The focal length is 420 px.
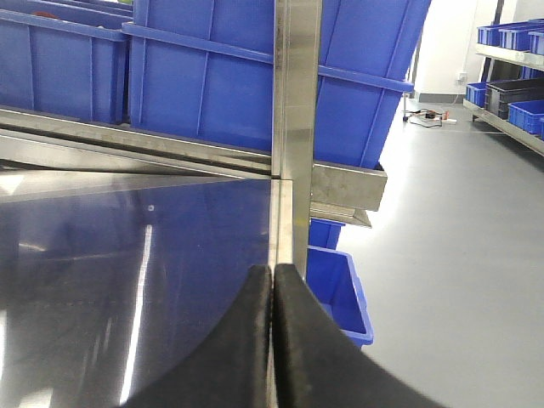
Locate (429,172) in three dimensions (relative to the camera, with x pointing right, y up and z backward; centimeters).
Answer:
(110.3, 11.5, -297.0)

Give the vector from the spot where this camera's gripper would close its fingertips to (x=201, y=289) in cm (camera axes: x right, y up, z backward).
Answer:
(-6.5, -6.2, -26.6)

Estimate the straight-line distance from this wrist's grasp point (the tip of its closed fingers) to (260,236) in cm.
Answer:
36.8

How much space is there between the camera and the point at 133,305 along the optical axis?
14.13 inches

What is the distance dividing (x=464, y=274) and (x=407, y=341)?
547 millimetres

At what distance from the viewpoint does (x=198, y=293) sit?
0.379m

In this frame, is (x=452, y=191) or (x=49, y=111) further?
(x=452, y=191)

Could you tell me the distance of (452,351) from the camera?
55.04 inches

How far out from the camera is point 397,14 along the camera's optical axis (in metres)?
0.655

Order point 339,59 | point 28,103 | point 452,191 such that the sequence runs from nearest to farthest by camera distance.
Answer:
point 339,59 → point 28,103 → point 452,191

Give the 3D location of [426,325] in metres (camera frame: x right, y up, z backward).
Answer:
(0.549, -0.489, -1.515)

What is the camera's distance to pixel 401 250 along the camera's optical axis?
2.003 m

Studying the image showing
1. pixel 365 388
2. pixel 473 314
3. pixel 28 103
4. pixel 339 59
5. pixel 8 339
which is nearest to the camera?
pixel 365 388

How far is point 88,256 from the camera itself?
43.1 centimetres

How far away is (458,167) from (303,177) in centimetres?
278.0

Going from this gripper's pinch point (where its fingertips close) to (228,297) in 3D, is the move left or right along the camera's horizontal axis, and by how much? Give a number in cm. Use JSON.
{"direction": "left", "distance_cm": 3.9}

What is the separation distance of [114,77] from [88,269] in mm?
411

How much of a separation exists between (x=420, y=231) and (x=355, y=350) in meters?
2.250

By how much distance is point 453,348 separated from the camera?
1.407 metres

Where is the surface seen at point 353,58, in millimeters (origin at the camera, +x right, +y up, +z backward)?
(130, 212, -683)

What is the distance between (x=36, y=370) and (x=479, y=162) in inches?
133.24

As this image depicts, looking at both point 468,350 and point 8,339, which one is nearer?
point 8,339

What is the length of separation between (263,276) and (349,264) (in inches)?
45.02

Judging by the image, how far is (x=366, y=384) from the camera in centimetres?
6.4

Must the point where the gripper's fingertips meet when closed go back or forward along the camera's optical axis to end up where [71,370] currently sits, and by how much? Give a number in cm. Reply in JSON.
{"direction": "forward", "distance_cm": 16.9}

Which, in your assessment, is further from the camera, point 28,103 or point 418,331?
point 418,331

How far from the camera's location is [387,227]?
87.41 inches
